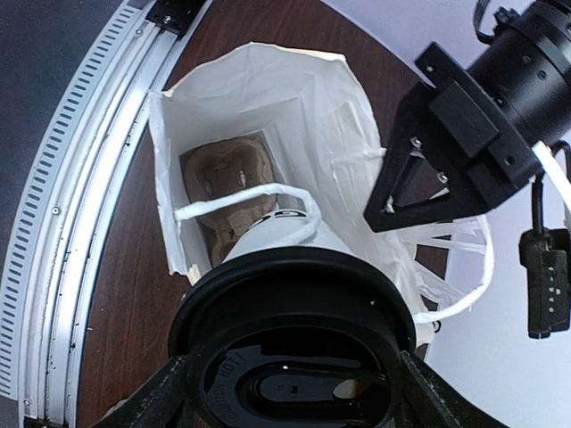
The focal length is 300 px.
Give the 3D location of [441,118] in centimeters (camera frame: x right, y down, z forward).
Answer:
(6.0, -3.7, 10.6)

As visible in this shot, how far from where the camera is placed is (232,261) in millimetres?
88

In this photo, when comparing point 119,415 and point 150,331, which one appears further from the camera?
point 150,331

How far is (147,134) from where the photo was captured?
36.1cm

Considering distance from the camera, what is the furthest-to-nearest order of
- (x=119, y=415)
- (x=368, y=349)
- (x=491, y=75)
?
1. (x=491, y=75)
2. (x=368, y=349)
3. (x=119, y=415)

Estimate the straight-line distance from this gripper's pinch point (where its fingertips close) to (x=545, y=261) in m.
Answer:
0.119

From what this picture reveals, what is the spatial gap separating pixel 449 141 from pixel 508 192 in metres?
0.035

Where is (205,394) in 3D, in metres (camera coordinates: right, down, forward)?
(-0.026, 0.057, 0.080)

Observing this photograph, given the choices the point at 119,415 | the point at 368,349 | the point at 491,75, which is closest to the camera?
the point at 119,415

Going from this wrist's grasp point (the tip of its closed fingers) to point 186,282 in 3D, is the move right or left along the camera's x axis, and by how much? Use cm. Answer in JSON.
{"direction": "left", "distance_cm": 13.9}

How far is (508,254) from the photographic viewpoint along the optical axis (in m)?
0.571

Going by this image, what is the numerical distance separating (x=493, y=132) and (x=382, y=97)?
21.75 inches

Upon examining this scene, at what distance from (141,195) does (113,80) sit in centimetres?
16.5

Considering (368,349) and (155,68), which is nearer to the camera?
(368,349)

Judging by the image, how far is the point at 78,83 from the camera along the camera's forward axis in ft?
1.018

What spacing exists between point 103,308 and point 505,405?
30.15 inches

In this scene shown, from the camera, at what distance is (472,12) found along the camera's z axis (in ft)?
1.562

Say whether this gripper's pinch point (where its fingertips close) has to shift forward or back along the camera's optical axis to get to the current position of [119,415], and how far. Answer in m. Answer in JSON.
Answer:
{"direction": "back", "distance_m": 0.038}

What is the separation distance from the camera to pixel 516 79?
0.303ft

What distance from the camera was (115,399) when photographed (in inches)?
12.34

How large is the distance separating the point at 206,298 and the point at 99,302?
0.330 meters

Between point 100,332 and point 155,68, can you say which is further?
point 155,68

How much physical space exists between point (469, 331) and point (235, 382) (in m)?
0.709

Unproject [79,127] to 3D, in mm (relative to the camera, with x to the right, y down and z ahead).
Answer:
(-270, -108, 314)

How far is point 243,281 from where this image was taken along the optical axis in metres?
0.087

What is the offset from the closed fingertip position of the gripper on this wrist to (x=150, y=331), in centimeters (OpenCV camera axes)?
(-18.6, 10.3, 25.9)

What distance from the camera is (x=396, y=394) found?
0.081 m
